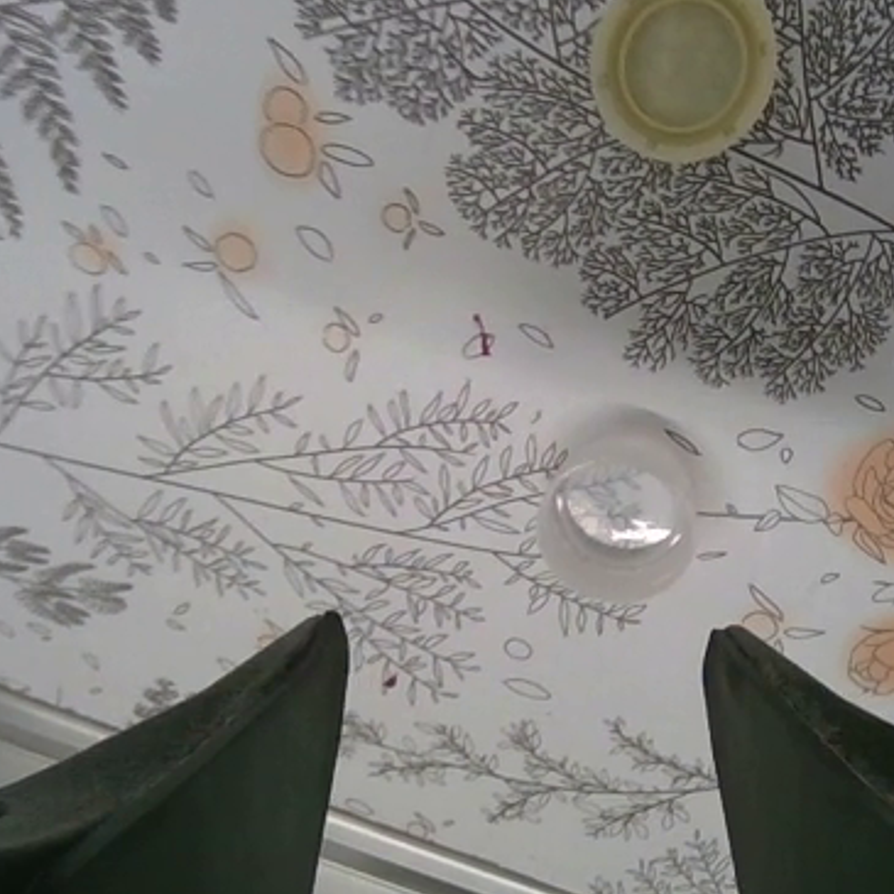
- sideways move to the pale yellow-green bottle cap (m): right by 0.027
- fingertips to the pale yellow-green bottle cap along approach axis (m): 0.087
